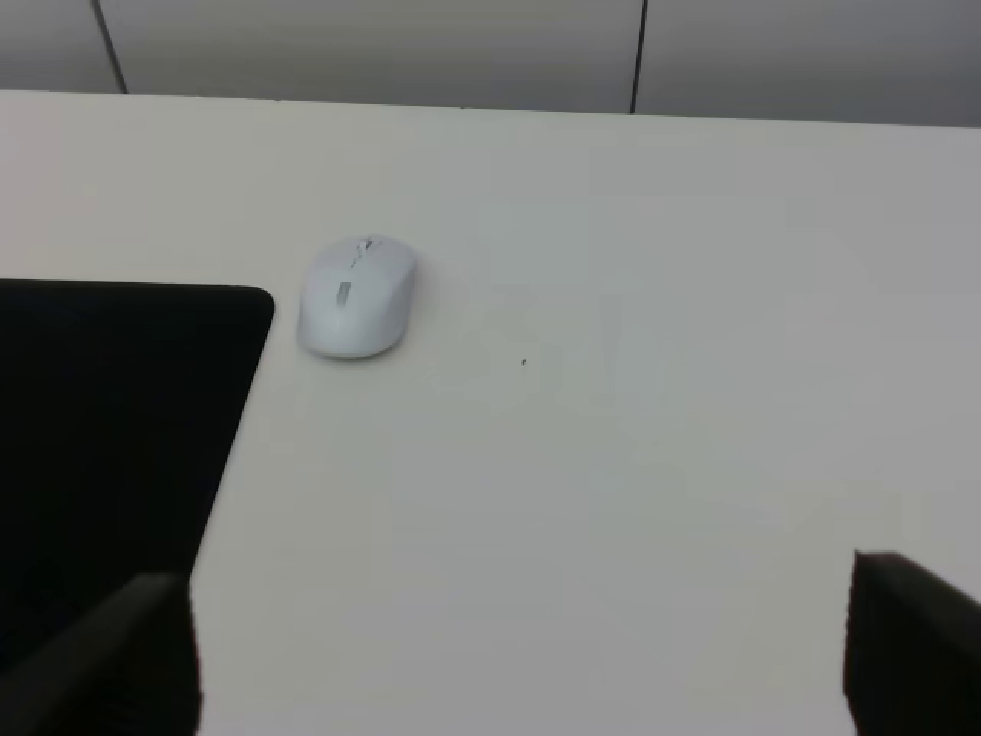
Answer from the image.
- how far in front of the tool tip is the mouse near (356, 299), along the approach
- 35.8 centimetres
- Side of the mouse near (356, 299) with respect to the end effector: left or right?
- left
